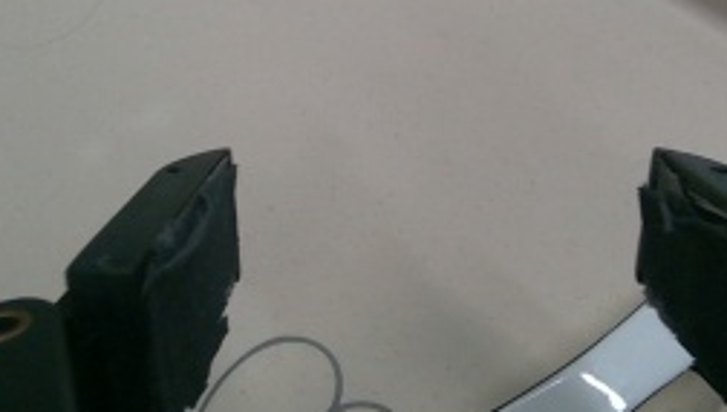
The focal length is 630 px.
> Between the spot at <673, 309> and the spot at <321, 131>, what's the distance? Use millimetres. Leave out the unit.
114
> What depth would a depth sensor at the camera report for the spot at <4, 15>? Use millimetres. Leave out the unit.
210
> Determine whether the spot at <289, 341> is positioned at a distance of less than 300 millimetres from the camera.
Yes.
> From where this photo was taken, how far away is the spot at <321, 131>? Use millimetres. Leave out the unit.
182
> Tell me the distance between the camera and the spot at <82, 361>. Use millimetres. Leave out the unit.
69
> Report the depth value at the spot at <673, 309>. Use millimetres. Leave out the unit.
90
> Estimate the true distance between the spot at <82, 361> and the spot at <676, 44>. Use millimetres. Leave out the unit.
185
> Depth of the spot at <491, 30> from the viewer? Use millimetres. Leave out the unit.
194
